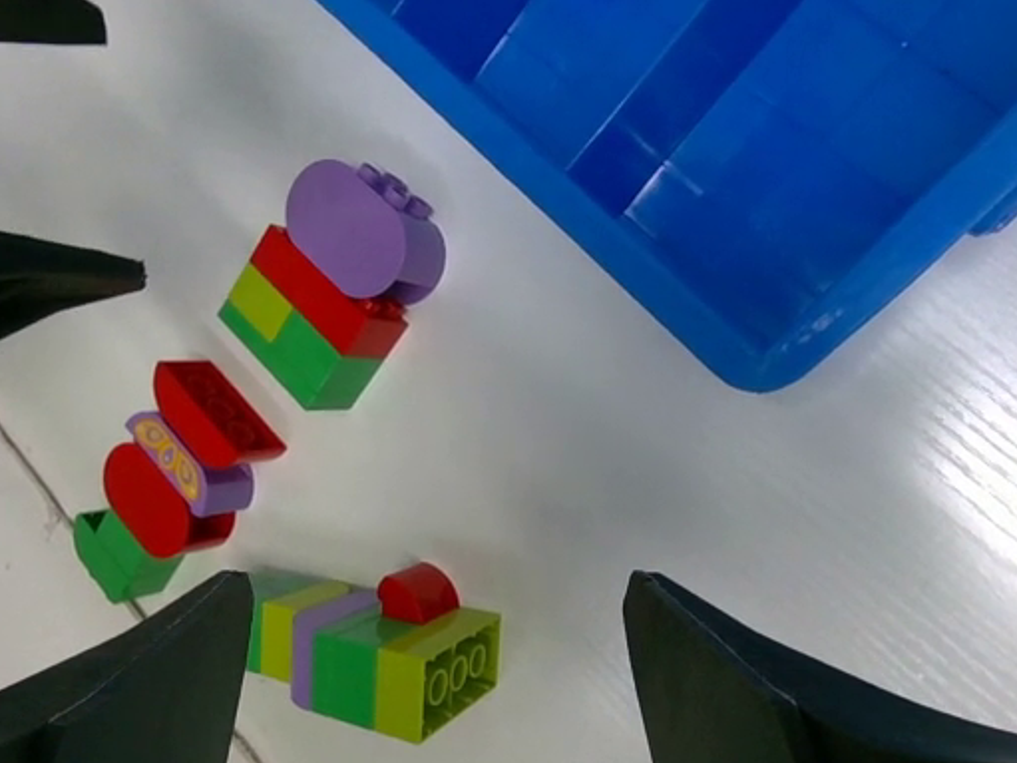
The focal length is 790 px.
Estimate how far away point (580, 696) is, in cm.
30.7
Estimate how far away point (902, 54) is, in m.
0.236
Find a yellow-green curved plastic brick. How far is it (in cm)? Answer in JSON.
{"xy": [438, 670], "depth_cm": 27.9}
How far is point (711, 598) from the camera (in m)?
0.280
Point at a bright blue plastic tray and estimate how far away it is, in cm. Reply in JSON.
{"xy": [765, 156], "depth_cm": 25.6}
